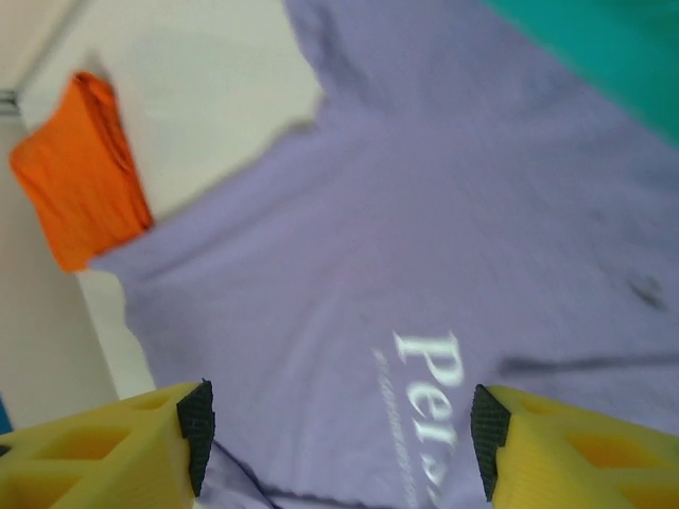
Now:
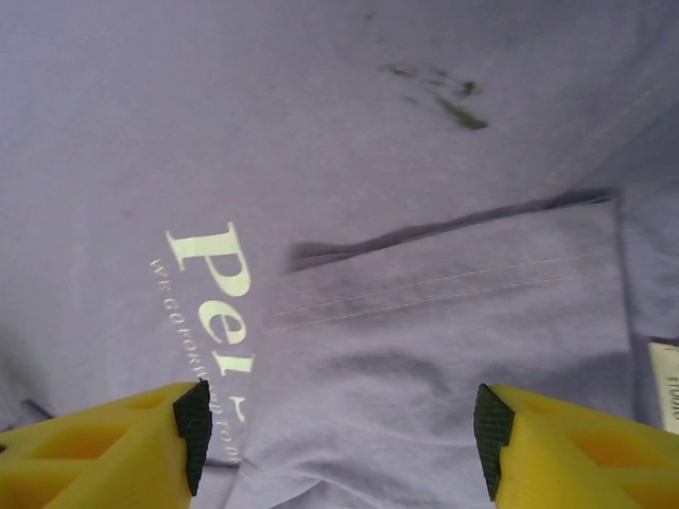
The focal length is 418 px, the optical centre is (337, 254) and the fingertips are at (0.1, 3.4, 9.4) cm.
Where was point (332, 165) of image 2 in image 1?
[546, 312]
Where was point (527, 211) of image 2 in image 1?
out of view
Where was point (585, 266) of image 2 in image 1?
out of view
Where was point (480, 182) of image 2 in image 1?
[658, 339]
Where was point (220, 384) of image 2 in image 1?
[416, 448]
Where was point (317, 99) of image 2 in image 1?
[541, 272]
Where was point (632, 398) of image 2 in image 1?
out of view
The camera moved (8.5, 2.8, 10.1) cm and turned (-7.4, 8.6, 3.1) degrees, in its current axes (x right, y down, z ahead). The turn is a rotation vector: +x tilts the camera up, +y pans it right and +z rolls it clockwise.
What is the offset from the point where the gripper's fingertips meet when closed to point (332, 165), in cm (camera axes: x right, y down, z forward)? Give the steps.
In image 1: (546, 312)
Lens distortion: small
Corrected for the turn = (546, 312) rotated by (7.4, -8.6, -3.1) degrees = (472, 247)
Parallax in x = 472 − 332 = 140 px
Pixels from centre = 472 − 337 = 135 px
Depth = (focal length × move right − pixels from centre × move ahead) ÷ parallax = (418 × 8.5 − 135 × 10.1) ÷ 140 = (3553 − 1363.5) ÷ 140 = 2189.5 ÷ 140 = 15.6 cm
Right of the camera = (x − centre x) × depth ÷ focal length = (332 − 337) × 15.6 ÷ 418 = -0.2 cm
Down from the camera = (y − centre y) × depth ÷ focal length = (165 − 254) × 15.6 ÷ 418 = -3.3 cm
From the fingertips = (right, down, depth) − fingertips = (-0.2, -3.3, 15.6) − (0.1, 3.4, 9.4) = (-0.3, -6.7, 6.2) cm
Is that point where the fingertips would close? no
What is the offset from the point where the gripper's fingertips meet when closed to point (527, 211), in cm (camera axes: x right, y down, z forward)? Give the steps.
In image 1: out of view, so can't triangulate
Depth by eye ≈ 12.7 cm
Right of the camera = (x − centre x) × depth ÷ focal length = (527 − 337) × 12.7 ÷ 418 = 5.8 cm
Down from the camera = (y − centre y) × depth ÷ focal length = (211 − 254) × 12.7 ÷ 418 = -1.3 cm
From the fingertips = (right, down, depth) − fingertips = (5.8, -1.3, 12.7) − (0.1, 3.4, 9.4) = (5.7, -4.7, 3.3) cm
Is that point where the fingertips would close? no
